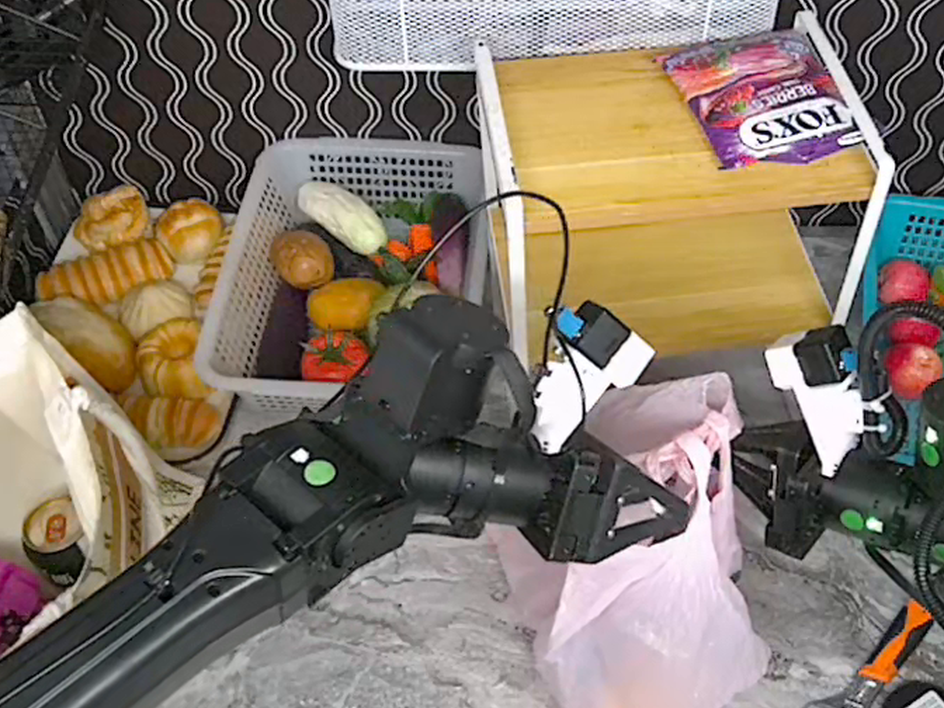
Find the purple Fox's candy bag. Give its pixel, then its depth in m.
(762, 101), 0.818 m
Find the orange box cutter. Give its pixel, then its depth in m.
(888, 656), 0.901 m
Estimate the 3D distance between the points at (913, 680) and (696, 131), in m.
0.50
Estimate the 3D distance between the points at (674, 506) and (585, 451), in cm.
7.4
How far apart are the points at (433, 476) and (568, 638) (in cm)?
21.7
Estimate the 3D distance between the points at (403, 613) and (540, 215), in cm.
39.5
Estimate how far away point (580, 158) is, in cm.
81.8
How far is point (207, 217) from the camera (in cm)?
117.9
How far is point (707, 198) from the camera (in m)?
0.79
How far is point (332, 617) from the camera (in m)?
0.93
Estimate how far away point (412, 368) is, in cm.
54.4
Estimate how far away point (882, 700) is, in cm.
87.3
